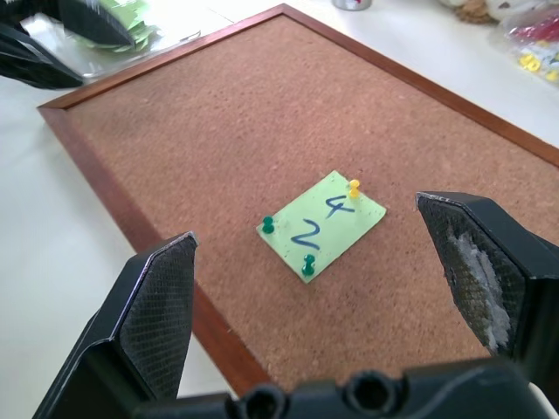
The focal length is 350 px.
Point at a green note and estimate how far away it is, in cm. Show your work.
Position in the image: (323, 223)
Endpoints: (299, 195), (346, 249)
Apparent span = √((346 - 299)² + (249 - 195)²) = 72 px
Physical span ≈ 5.2 cm
Distance = focal length · physical span / apparent span = 350 · 5.2 / 72 = 25.3 cm
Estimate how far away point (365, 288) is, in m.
0.22
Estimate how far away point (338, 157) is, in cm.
28.1
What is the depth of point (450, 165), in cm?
28.5
